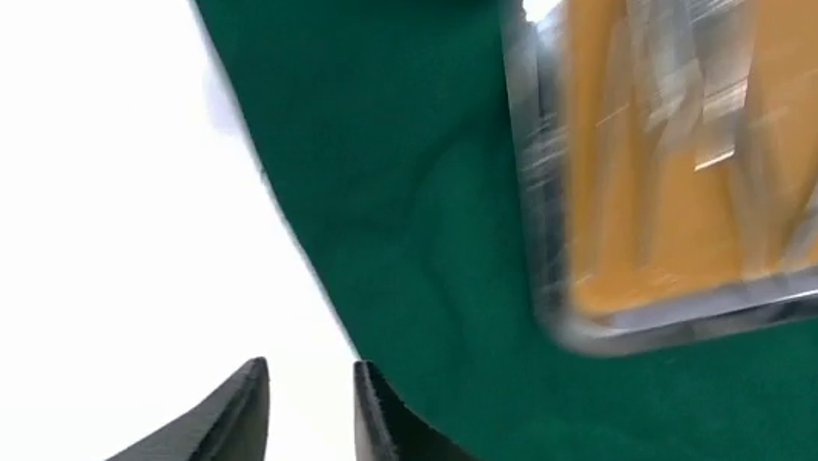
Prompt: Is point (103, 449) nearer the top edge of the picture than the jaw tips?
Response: No.

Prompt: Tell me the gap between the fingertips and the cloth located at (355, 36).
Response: Approx. 109 mm.

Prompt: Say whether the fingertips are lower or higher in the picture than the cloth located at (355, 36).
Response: Lower.

